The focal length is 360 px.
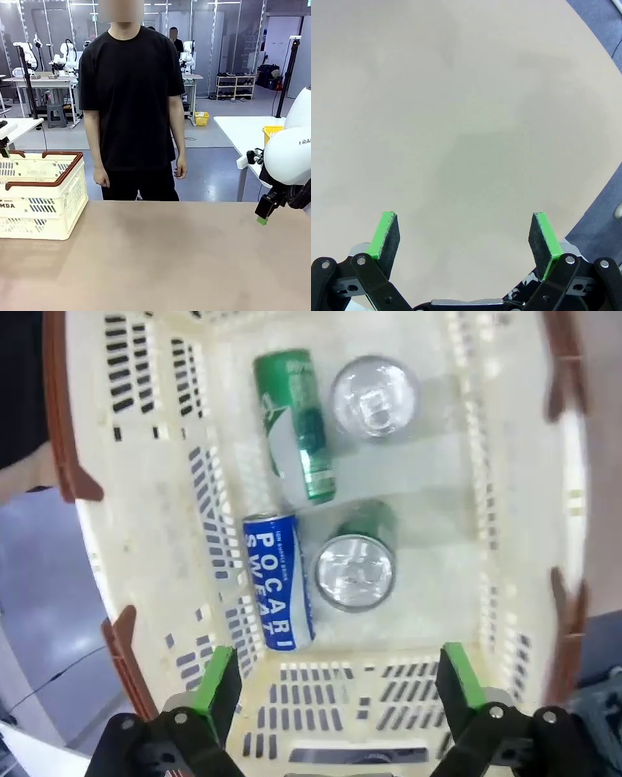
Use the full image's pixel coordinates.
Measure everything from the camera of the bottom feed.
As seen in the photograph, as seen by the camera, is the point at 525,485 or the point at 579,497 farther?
the point at 525,485

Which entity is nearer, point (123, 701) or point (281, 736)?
point (281, 736)

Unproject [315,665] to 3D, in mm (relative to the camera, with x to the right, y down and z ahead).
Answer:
(5, 129, 367)

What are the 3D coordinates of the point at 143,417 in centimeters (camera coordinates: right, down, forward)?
(-11.8, -9.0, 22.4)

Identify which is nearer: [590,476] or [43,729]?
[590,476]

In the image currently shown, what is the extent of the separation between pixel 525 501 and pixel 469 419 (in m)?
0.133

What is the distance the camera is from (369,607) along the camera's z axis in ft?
0.710

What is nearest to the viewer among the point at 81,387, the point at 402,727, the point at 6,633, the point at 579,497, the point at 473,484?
the point at 579,497

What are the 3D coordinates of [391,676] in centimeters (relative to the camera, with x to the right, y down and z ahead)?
(7.7, 12.8, 32.4)

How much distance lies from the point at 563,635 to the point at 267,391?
0.264 m

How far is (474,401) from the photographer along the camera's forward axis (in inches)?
9.76

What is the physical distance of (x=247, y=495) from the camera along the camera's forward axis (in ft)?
1.151

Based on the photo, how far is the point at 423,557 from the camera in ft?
1.083

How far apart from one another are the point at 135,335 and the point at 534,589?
1.024 ft

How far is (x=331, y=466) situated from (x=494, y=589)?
18.0 centimetres

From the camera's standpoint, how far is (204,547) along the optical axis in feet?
0.948

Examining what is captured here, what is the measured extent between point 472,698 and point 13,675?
3.397 meters

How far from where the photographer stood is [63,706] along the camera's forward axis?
1.943 metres

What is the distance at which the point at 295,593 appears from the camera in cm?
33.0

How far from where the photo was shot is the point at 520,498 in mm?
180

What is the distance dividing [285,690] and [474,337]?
34.7cm

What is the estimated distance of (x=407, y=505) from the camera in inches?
12.64

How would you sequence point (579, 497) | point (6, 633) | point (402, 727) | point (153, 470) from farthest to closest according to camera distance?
point (6, 633)
point (402, 727)
point (153, 470)
point (579, 497)
